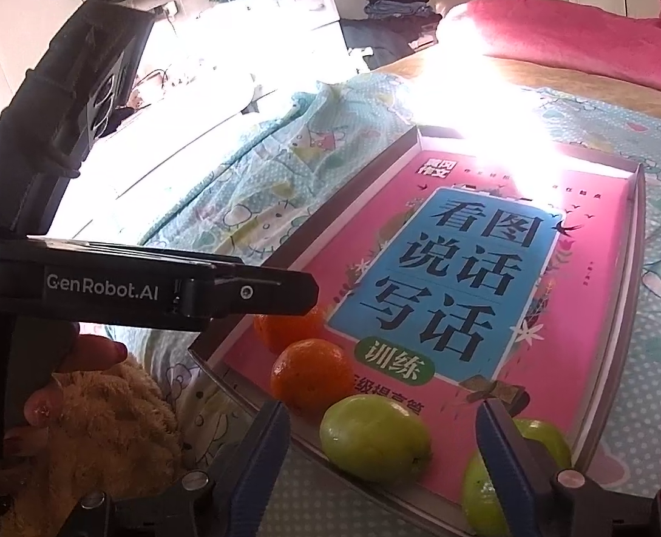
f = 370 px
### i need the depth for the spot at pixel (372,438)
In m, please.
0.135

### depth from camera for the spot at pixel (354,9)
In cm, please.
178.0

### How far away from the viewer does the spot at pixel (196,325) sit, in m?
0.098

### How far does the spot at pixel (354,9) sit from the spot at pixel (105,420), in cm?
227.1

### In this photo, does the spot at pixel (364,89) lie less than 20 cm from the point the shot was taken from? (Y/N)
N

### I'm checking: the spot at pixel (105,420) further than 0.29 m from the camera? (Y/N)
N

